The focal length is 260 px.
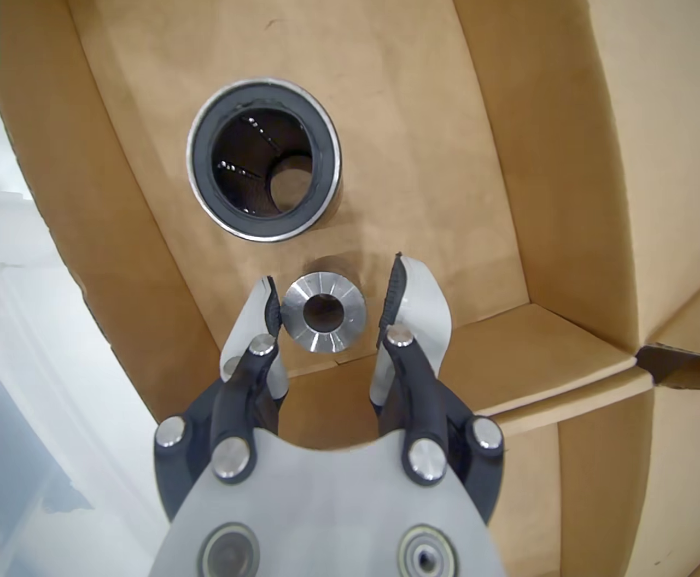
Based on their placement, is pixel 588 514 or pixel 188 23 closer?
pixel 188 23

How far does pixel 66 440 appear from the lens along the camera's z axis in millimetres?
210

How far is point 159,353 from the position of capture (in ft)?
0.430

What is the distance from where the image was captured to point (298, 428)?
0.131 metres

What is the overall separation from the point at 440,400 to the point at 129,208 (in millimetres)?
178

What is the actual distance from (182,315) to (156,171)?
8.6cm

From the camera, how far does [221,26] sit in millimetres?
130

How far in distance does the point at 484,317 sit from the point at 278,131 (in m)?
0.155

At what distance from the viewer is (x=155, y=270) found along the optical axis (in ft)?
0.480

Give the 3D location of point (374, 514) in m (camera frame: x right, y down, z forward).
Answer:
(0.007, 0.046, 0.048)

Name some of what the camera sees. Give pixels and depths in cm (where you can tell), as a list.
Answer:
- ring (322, 312)
- tube (263, 160): 12.5 cm

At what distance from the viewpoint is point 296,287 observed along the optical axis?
0.357ft

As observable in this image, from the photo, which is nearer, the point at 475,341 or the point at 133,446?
the point at 475,341

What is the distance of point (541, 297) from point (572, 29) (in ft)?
0.411

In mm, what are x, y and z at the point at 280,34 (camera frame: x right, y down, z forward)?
(-31, -128, 130)

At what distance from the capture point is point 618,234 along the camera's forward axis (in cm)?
9.1

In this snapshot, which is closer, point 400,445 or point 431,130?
point 400,445

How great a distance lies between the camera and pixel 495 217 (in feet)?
0.484
